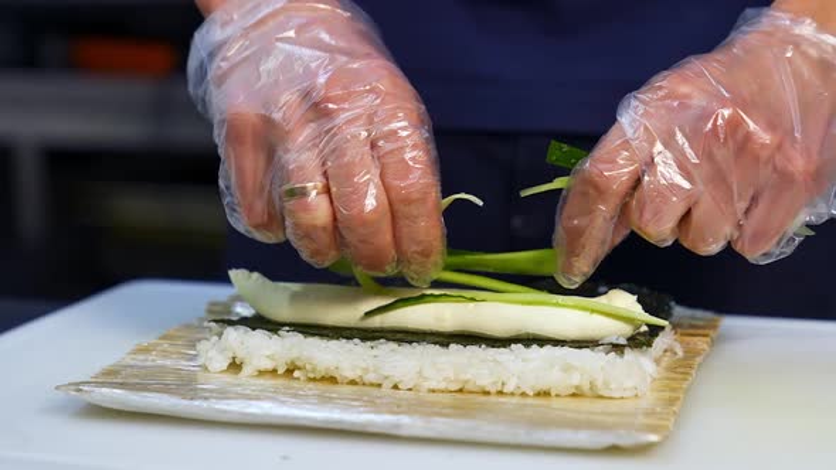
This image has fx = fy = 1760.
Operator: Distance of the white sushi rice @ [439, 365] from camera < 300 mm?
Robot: No
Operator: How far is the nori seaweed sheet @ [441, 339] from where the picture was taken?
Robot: 757 mm
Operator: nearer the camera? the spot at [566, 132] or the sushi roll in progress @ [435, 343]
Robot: The sushi roll in progress @ [435, 343]
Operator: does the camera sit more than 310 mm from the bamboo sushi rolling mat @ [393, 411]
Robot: Yes
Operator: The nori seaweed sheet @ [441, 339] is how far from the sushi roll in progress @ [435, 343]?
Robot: 8 mm
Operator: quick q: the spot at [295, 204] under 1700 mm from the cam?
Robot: Yes
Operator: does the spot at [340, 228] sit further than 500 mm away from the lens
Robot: Yes
